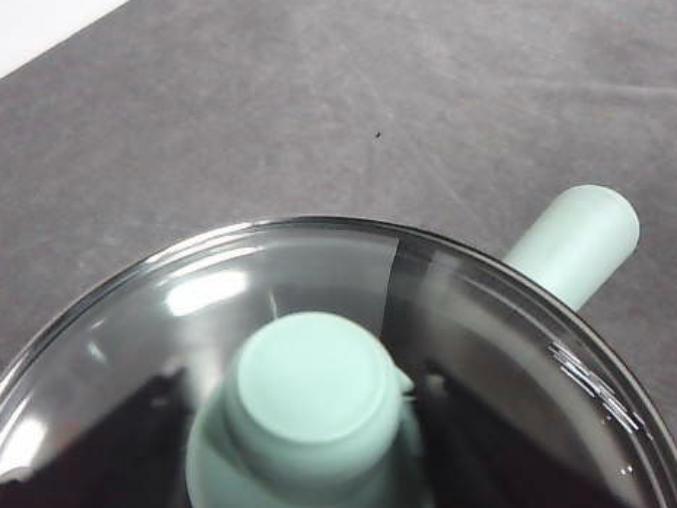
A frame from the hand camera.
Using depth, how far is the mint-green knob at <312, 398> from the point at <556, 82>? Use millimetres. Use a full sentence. The actual distance between the mint-green knob at <312, 398> and the point at <556, 82> is close to 448 mm.
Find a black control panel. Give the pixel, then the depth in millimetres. I can't find the black control panel in this picture.
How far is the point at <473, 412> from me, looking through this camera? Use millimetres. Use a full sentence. Looking through the camera, the point at <473, 412> is about 99 mm away.
